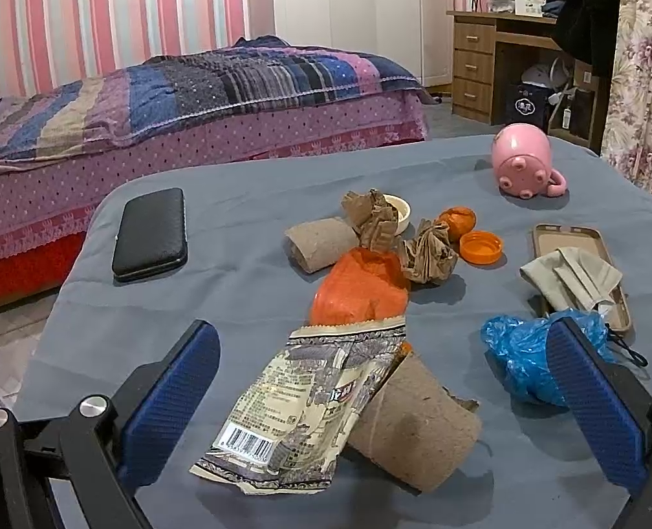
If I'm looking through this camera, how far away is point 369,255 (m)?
0.350 meters

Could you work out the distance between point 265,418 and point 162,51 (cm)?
310.2 centimeters

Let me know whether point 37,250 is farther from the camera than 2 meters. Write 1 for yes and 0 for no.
0

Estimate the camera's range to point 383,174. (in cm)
46.1 centimeters

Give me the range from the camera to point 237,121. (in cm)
113.2 centimeters

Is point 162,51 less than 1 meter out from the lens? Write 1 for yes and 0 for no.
0

